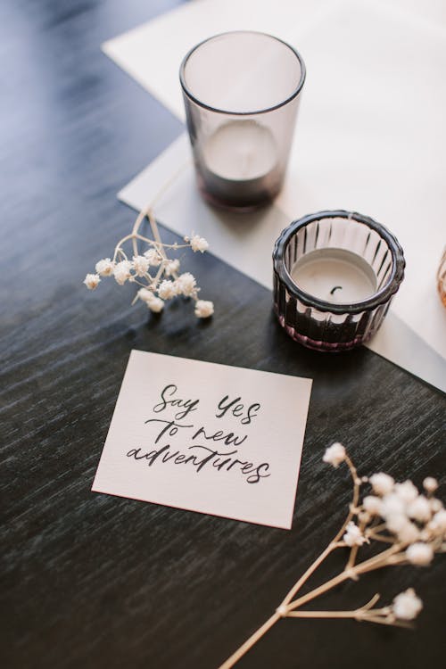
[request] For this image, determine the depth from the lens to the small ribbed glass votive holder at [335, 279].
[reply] 377 millimeters.
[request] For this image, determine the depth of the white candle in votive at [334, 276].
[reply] 378 millimeters.
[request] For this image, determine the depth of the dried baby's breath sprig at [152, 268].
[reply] 410 millimeters.
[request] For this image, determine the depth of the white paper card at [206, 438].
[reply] 369 millimeters.
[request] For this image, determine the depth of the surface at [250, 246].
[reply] 409 millimeters.
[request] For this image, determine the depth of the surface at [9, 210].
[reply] 426 millimeters.
